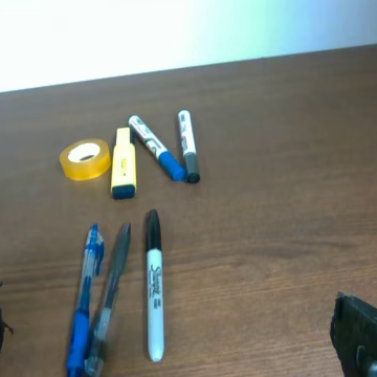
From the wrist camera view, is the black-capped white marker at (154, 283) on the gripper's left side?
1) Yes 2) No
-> 1
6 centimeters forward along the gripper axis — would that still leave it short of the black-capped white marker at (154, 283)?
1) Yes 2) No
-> 1
